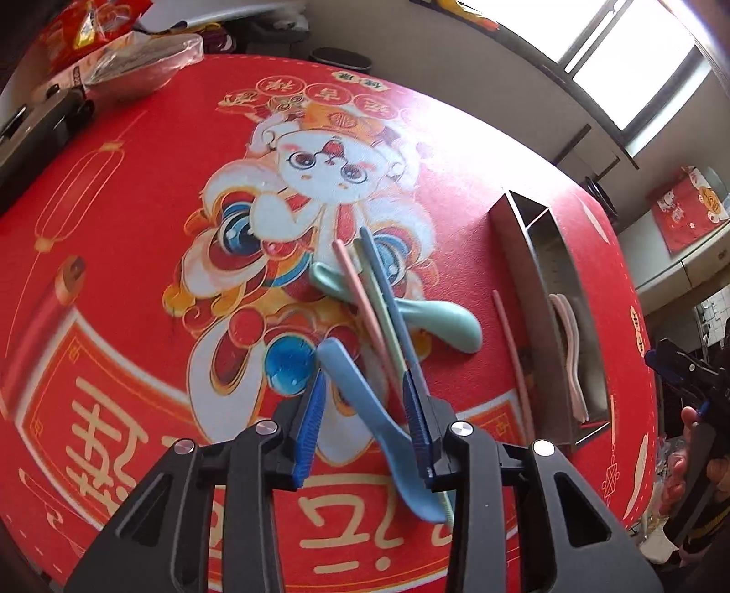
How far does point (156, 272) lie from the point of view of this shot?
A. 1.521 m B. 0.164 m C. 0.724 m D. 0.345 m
B

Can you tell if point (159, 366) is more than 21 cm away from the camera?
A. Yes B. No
B

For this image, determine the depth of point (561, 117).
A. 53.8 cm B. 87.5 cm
B

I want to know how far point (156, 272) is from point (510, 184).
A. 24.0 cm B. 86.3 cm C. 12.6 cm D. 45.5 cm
D

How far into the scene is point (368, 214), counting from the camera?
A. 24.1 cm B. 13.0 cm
A

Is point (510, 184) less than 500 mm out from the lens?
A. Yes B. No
A

